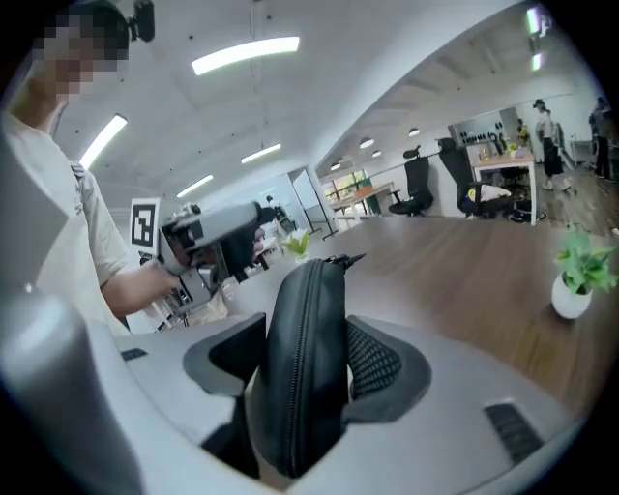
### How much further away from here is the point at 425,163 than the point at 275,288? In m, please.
0.98m

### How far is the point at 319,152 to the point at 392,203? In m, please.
3.12m

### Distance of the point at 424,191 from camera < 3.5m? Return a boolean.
true

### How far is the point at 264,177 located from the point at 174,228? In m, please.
5.75m

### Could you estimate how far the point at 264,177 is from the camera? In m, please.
5.09m

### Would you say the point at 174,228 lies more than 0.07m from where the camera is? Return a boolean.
true

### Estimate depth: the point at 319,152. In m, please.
4.35m

